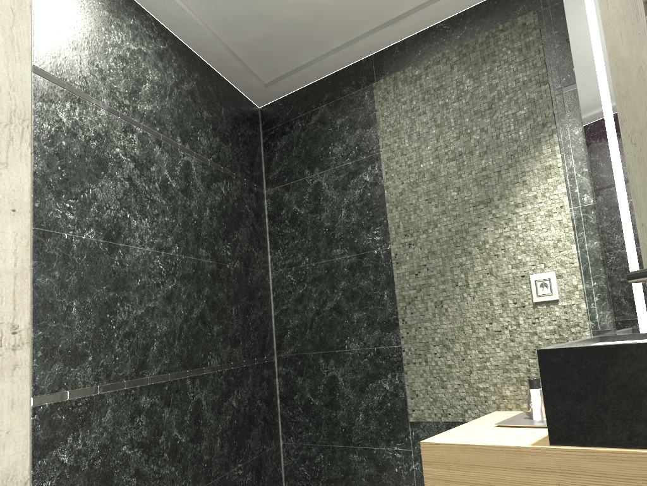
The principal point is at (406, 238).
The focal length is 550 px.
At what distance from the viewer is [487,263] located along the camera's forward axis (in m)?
2.75

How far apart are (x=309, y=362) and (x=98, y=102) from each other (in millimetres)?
1902

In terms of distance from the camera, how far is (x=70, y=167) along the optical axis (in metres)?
2.04

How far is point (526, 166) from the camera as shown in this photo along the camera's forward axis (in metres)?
2.67

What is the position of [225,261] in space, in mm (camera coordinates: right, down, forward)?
(-1023, 125, 3119)

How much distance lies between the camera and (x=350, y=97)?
11.1 ft

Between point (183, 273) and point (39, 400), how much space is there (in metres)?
0.98

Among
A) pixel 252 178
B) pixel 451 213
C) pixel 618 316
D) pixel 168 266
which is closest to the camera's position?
pixel 618 316

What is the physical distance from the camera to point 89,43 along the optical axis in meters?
2.23

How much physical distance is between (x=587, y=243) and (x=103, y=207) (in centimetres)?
204

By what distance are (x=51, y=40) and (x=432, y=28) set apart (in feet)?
6.00

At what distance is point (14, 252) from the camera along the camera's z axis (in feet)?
1.59

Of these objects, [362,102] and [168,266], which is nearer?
[168,266]

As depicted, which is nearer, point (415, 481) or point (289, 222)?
point (415, 481)

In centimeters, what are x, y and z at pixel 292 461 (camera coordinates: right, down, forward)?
(-72, 140, 348)

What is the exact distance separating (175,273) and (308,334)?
3.49 ft

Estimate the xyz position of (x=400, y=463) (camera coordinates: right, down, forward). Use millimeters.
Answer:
(-34, 1215, 2989)

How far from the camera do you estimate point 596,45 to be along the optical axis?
2.46 metres

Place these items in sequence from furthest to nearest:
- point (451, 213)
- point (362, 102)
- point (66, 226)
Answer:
point (362, 102)
point (451, 213)
point (66, 226)

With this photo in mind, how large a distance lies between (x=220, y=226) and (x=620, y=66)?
2491 millimetres

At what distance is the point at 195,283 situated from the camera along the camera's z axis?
2.78 meters

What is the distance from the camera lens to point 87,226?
2.08 m

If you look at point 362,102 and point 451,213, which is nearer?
point 451,213
